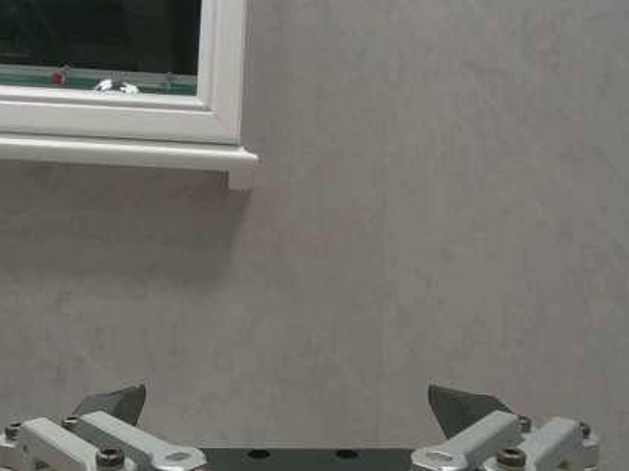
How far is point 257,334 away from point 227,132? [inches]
9.6 inches
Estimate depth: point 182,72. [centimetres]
64.9 centimetres
